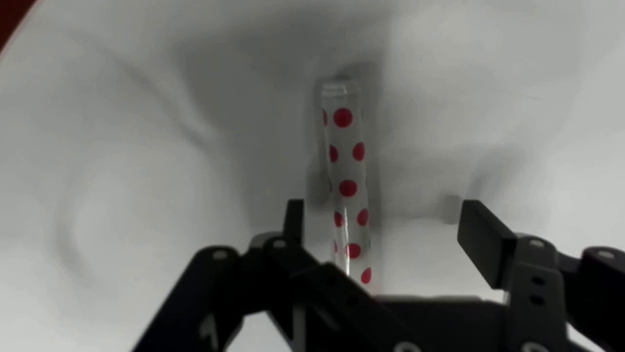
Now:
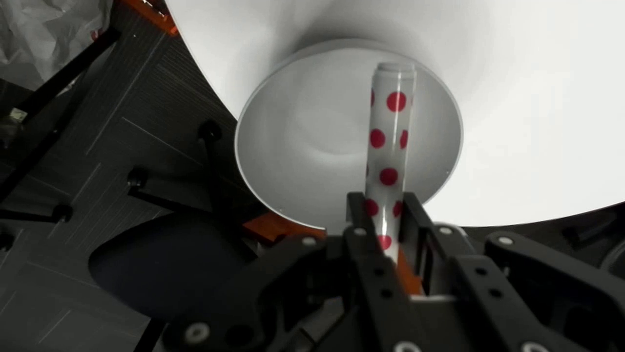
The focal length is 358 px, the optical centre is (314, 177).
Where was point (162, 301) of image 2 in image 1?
out of view
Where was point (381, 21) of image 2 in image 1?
out of view
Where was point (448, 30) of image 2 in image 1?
out of view
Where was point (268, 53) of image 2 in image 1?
out of view
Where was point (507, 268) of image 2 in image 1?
on the gripper
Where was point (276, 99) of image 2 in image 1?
out of view
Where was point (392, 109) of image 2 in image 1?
moved
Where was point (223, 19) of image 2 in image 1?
out of view
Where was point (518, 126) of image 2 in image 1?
out of view
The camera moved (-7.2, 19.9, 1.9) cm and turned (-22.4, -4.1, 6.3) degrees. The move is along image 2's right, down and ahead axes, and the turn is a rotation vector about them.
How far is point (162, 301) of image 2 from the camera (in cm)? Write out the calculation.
Match in image 1: out of view, so can't triangulate
Estimated depth ≈ 101.9 cm
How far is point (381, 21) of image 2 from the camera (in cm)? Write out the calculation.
Match in image 1: out of view, so can't triangulate
Estimated depth ≈ 27.6 cm
